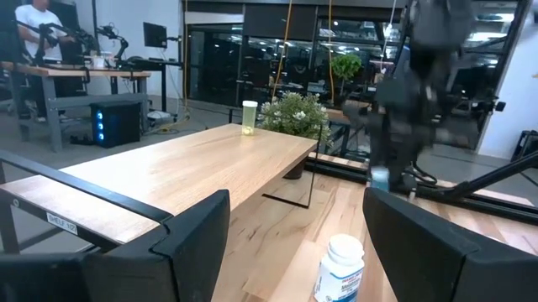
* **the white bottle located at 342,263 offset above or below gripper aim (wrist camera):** Down: 17 cm
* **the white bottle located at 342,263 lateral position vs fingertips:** Right: 7 cm
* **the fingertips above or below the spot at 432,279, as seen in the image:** Above
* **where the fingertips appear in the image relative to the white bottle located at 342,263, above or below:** Above
